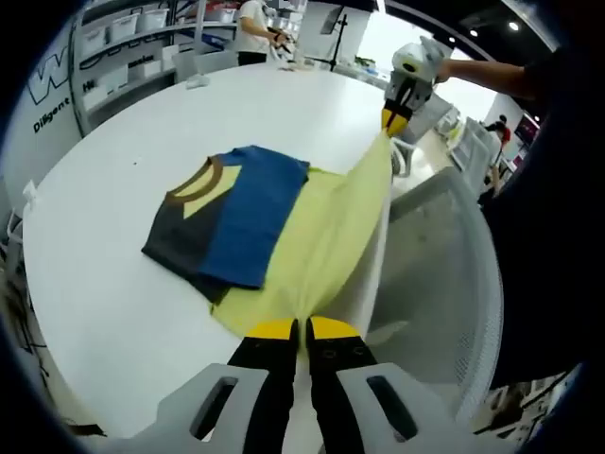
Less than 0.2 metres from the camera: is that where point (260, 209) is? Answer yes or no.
no

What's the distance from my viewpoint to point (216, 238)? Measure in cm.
Roughly 28.0 centimetres from the viewpoint.

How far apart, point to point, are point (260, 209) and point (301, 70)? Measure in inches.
Looks like 61.5 inches.

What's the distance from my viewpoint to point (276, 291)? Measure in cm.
Depth: 25.8 centimetres.

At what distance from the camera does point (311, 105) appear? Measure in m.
Estimated at 0.708 metres.

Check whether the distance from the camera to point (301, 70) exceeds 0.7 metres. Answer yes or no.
yes

